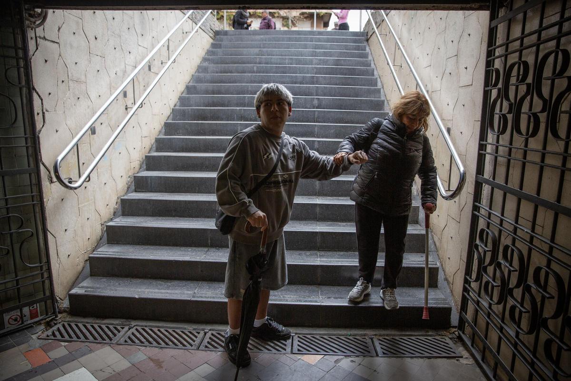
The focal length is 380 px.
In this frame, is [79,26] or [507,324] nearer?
[507,324]

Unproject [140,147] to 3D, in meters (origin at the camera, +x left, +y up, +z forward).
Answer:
(1.49, 0.44, 3.92)

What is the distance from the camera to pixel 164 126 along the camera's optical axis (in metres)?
4.41

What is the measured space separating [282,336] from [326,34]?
5414 mm

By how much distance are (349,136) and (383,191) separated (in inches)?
15.9

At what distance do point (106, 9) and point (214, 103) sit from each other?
2.37 meters

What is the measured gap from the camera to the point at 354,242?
3.09 metres

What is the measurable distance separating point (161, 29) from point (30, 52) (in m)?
2.18

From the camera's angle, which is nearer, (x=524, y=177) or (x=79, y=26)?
(x=524, y=177)

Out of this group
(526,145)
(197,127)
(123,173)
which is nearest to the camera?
(526,145)

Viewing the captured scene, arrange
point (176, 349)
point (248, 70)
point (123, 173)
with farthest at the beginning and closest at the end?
1. point (248, 70)
2. point (123, 173)
3. point (176, 349)

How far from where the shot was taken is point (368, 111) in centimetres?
445

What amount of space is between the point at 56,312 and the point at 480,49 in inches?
132

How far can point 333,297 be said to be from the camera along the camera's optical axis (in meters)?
2.68

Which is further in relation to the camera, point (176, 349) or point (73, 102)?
point (73, 102)

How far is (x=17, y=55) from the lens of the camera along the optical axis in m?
2.37

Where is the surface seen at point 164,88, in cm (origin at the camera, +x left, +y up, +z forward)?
(142, 119, 447)

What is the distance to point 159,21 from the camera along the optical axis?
4.36 meters

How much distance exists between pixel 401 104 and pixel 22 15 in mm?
2390

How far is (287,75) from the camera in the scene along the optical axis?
203 inches

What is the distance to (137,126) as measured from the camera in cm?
384

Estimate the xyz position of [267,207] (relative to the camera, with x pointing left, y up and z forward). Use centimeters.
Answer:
(9, -9, 202)

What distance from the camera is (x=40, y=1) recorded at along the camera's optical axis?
2.33 m
